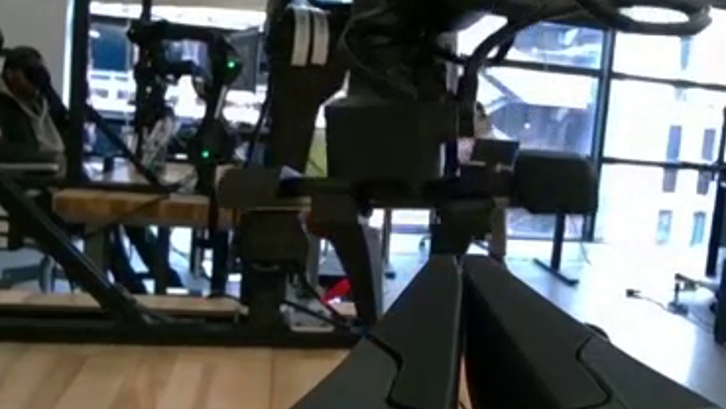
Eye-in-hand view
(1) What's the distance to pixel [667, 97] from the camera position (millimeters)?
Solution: 4869
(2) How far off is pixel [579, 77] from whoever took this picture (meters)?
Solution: 4.856
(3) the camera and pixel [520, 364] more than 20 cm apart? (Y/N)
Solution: N.
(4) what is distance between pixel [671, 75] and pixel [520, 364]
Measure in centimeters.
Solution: 546.9
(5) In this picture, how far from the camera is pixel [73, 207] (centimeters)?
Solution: 168.5
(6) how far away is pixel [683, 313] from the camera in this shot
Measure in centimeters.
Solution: 366.6
